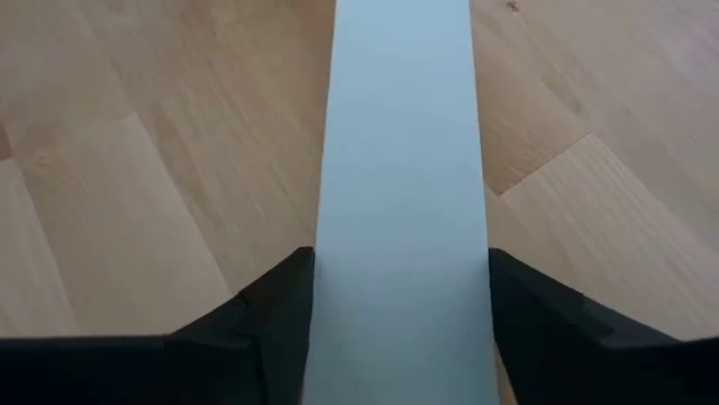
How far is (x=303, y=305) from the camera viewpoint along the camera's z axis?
0.283 ft

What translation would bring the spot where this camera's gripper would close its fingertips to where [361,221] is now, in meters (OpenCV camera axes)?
(-0.010, -0.014, -0.004)

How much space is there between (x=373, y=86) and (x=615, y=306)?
0.095m

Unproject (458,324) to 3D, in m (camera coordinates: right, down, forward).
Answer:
(0.026, 0.032, 0.096)

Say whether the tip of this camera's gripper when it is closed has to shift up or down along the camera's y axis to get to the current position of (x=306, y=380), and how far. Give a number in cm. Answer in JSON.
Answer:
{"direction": "down", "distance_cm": 2.7}

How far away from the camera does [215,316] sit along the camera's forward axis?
6.6 centimetres

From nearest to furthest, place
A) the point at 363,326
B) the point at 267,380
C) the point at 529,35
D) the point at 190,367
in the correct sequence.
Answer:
the point at 190,367
the point at 267,380
the point at 363,326
the point at 529,35

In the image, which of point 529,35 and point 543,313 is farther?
point 529,35

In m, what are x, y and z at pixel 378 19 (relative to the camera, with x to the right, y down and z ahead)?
(0.006, -0.063, 0.125)

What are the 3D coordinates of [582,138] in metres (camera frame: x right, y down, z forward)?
(0.068, -0.020, 0.111)

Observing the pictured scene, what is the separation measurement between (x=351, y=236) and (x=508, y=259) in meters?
0.043

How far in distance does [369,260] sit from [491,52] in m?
0.080

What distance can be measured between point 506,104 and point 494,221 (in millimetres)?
39

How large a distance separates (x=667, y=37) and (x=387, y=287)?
0.126 meters

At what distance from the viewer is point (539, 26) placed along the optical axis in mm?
123

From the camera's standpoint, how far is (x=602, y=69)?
0.387 feet

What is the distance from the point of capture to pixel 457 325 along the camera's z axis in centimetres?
9.6

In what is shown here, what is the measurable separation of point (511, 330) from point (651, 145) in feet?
0.249

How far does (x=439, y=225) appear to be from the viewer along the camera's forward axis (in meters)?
0.104

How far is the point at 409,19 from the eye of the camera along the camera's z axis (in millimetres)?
124

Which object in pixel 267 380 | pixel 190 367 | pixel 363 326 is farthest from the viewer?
pixel 363 326

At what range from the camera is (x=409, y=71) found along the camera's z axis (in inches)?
4.67

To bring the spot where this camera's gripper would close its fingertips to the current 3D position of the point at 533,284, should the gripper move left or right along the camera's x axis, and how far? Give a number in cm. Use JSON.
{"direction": "right", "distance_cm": 2.8}

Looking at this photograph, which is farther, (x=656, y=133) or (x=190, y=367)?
(x=656, y=133)

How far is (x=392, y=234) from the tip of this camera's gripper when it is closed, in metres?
0.011

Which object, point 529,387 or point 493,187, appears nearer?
point 529,387

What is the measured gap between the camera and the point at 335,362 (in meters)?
0.094
